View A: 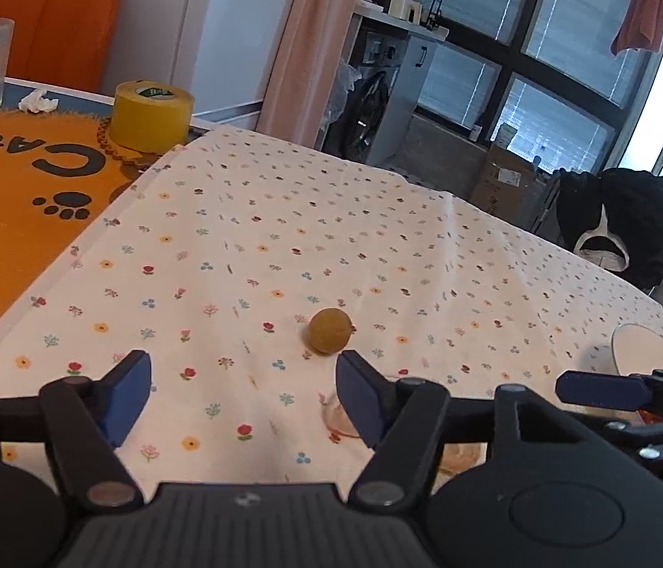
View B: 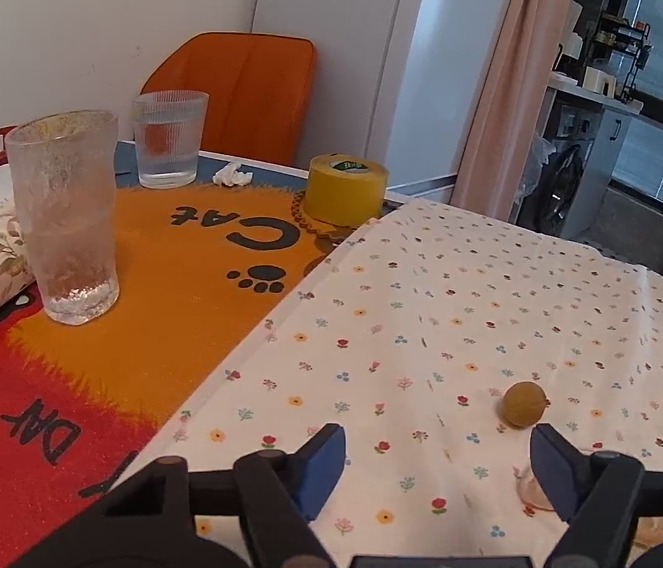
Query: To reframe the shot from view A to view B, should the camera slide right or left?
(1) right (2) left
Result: (2)
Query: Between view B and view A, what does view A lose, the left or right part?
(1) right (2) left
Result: (2)
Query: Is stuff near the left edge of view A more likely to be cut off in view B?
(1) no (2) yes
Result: (1)
